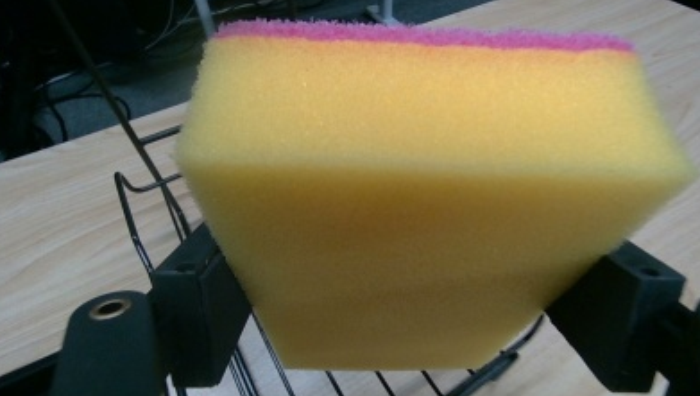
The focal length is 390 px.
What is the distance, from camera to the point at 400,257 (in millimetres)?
62

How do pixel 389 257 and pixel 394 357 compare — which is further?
pixel 394 357

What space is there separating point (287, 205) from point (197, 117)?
0.01m

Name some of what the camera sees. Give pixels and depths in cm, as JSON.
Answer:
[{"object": "yellow sponge", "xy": [425, 203], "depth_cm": 5.0}]

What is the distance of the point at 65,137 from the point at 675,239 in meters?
1.59

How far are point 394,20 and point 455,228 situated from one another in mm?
1932

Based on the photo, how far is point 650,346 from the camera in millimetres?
67

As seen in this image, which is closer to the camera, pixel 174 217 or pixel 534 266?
pixel 534 266

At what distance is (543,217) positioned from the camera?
0.05 metres

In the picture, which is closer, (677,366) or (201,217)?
(677,366)

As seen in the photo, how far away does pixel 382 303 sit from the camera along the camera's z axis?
0.08 meters

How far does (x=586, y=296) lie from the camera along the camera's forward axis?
0.07m

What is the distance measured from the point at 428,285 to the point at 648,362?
4.1cm

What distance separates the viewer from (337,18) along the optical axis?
1767 mm

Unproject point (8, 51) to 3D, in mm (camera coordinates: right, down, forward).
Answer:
(-1292, -555, 1490)

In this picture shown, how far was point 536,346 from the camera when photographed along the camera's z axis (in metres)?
0.20

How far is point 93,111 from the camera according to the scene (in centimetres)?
141.2

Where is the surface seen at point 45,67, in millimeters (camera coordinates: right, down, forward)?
(-1225, -526, 1580)
